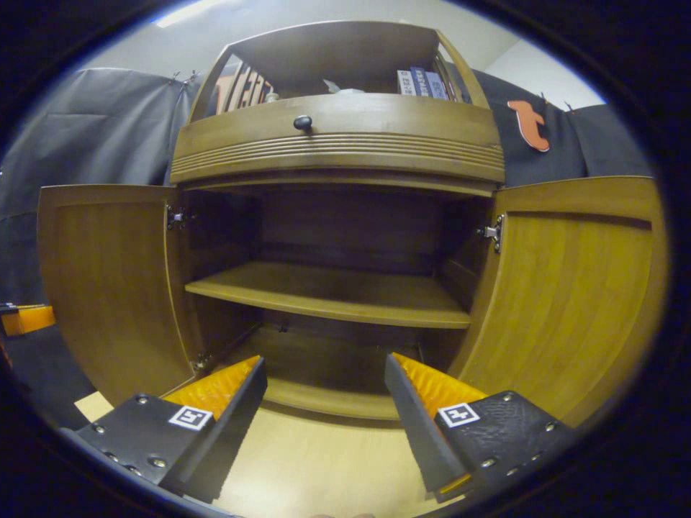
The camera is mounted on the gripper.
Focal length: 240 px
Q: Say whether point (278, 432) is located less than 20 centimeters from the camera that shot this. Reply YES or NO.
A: NO
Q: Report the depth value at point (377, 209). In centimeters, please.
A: 58.1 centimeters
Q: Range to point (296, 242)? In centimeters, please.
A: 62.3 centimeters
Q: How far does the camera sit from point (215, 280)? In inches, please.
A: 16.3 inches
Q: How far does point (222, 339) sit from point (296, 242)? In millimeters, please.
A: 357 millimeters
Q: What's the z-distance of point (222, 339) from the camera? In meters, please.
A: 0.481 meters
